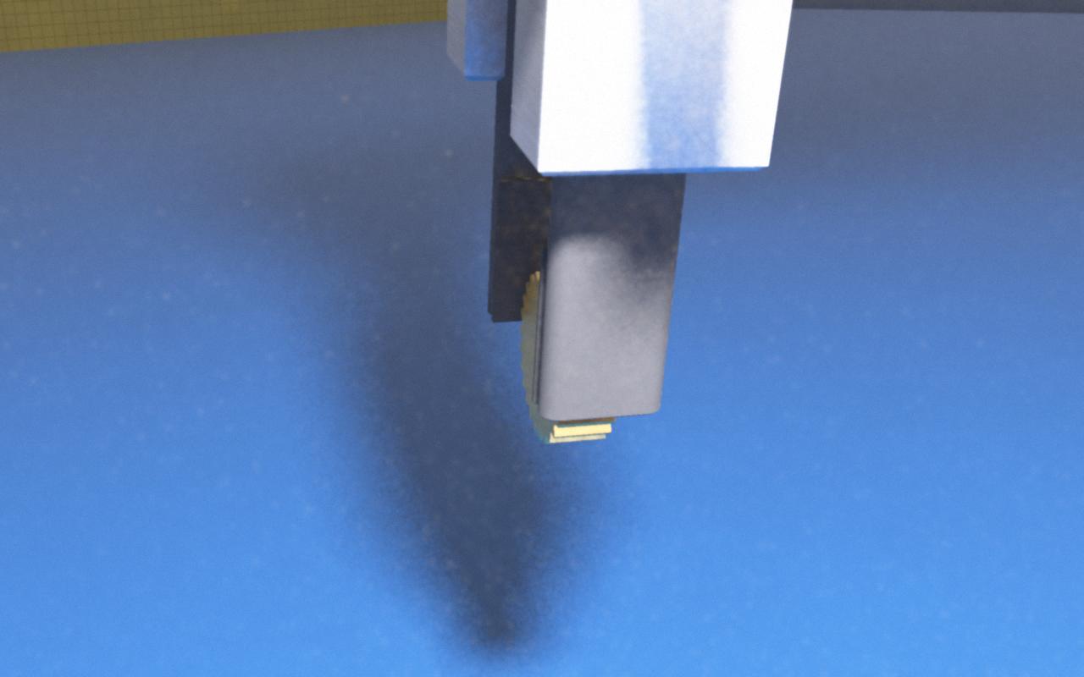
[INFO] pixel <27, 360> z distance from camera: 22.7 inches
[INFO] Euclidean distance pixel <721, 473> to pixel <698, 148>: 11.3 inches
[INFO] farther from camera (pixel <305, 170> vs pixel <721, 473>): Pixel <305, 170>
[INFO] nearer of pixel <482, 343> and pixel <698, 148>: Pixel <698, 148>
[INFO] Distance (pixel <516, 105>, pixel <305, 170>): 37.1 inches
[INFO] pixel <550, 281> camera range: 6.9 inches
[INFO] line length pixel <27, 360> to pixel <482, 343>: 8.6 inches
[INFO] pixel <516, 105> depth estimate: 6.4 inches
